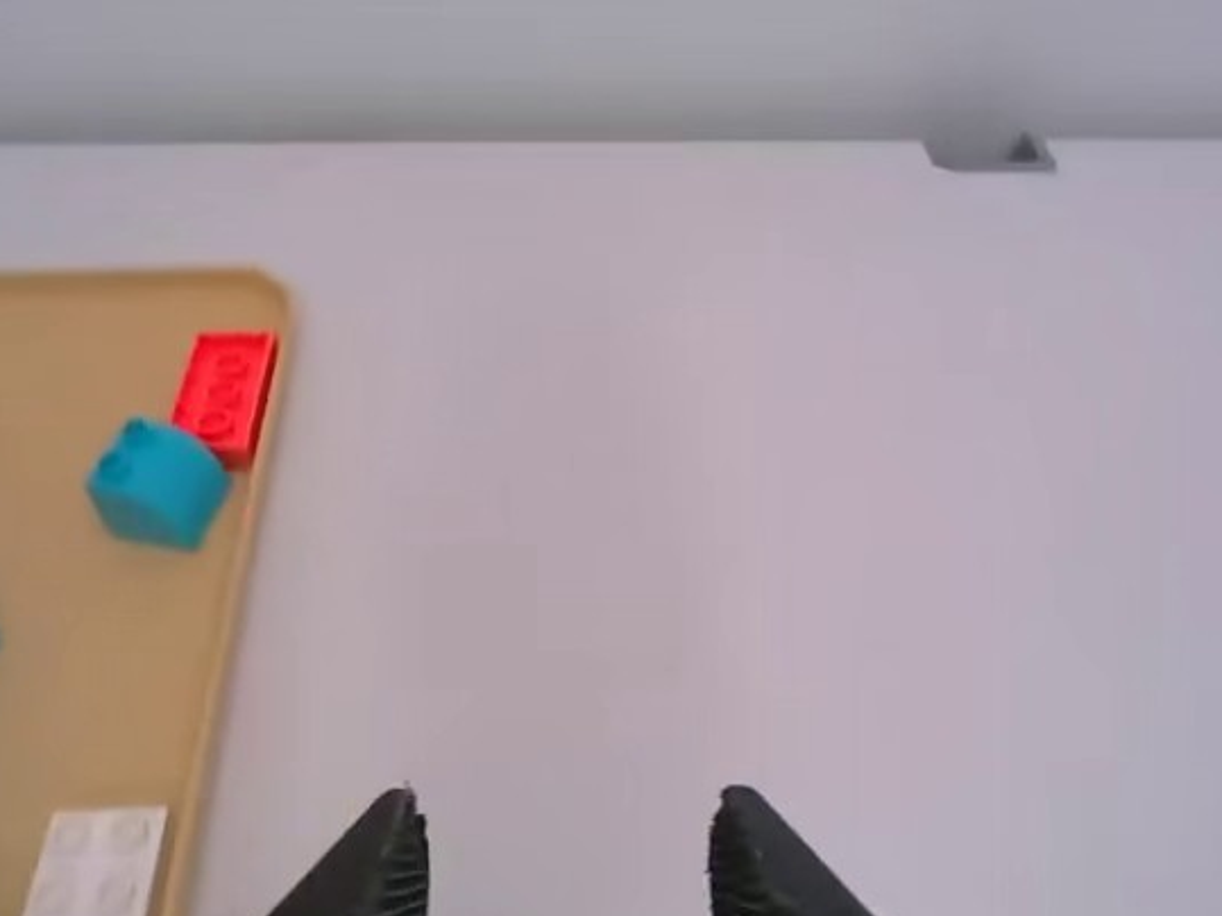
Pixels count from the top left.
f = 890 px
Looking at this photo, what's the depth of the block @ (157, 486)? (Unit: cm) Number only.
29

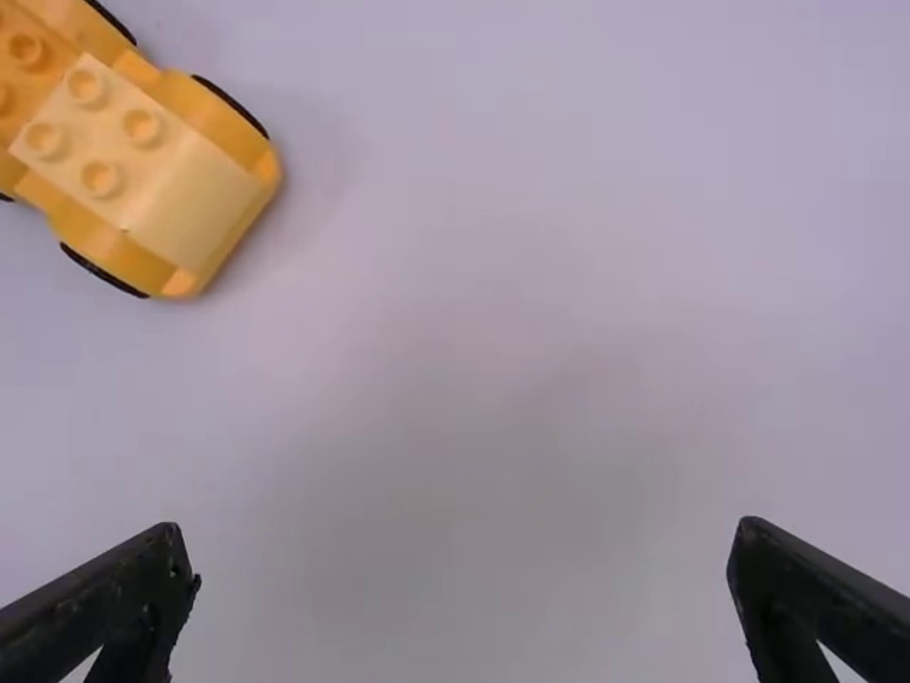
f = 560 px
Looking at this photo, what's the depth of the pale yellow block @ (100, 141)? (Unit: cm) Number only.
14

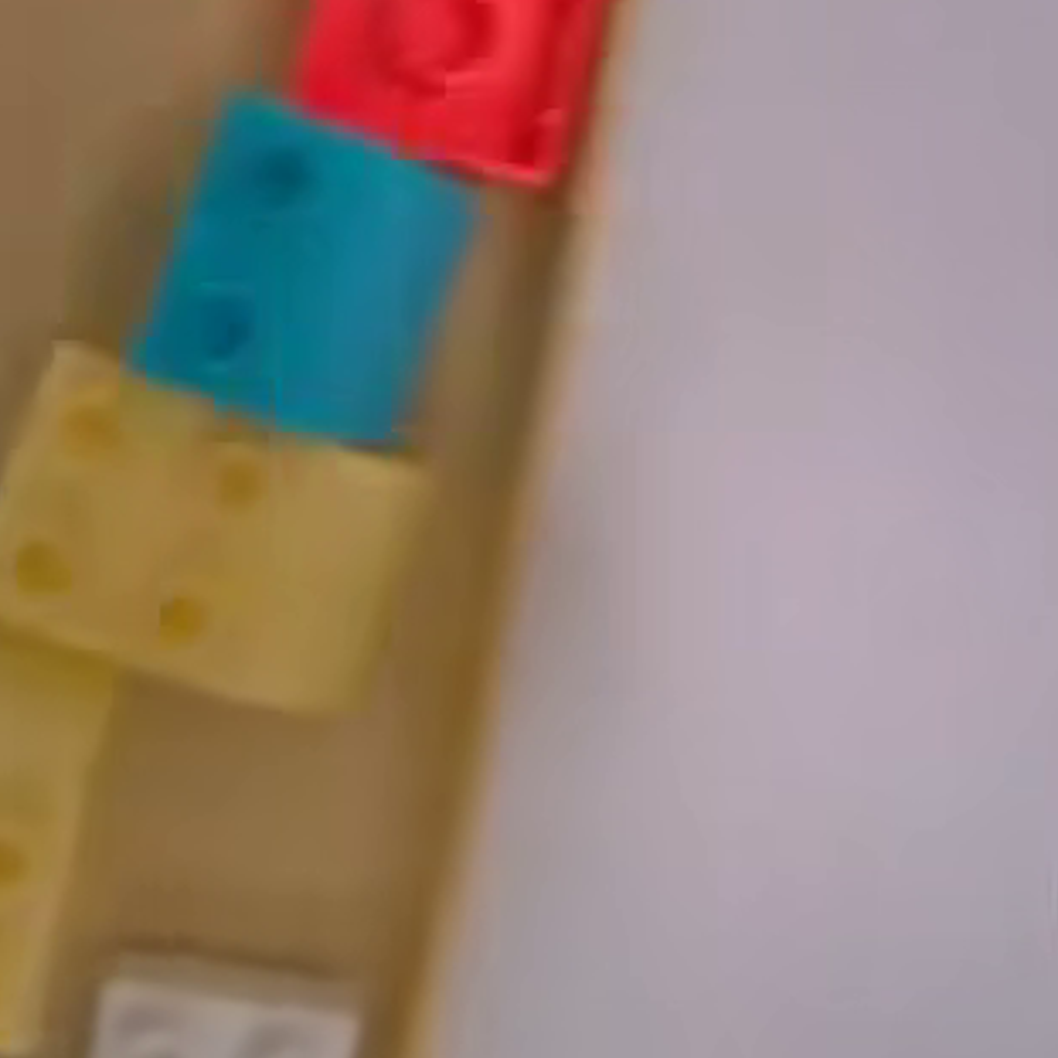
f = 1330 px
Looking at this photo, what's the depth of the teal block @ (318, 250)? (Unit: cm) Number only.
14

